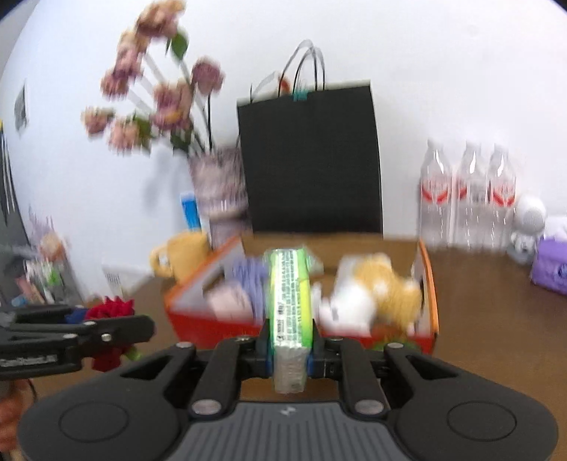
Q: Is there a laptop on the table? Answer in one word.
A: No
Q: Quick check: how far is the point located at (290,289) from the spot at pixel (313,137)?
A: approx. 383 mm
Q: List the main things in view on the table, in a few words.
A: flowers in a vase, black bag, box of soft toys, clear bottles, yellow mug
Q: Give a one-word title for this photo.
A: Tabletop
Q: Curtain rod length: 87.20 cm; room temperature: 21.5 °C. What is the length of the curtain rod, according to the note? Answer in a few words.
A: 87.20 cm
